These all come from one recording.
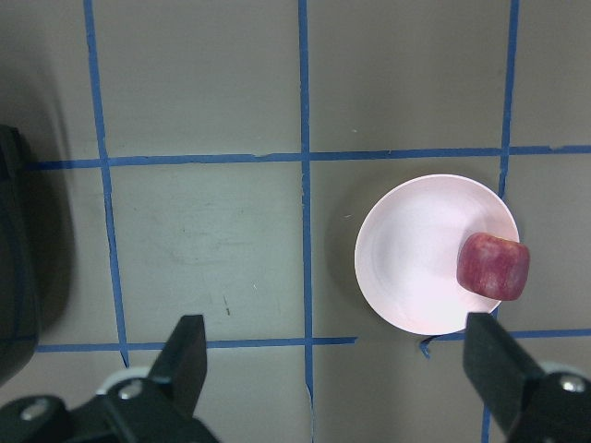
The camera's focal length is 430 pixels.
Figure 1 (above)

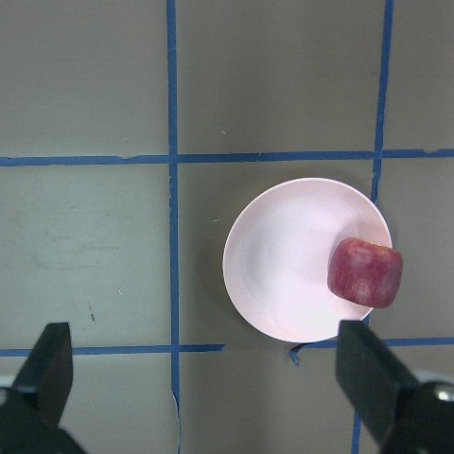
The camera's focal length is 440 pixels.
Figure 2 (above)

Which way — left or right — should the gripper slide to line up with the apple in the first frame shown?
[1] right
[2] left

1

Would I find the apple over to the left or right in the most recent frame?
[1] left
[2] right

2

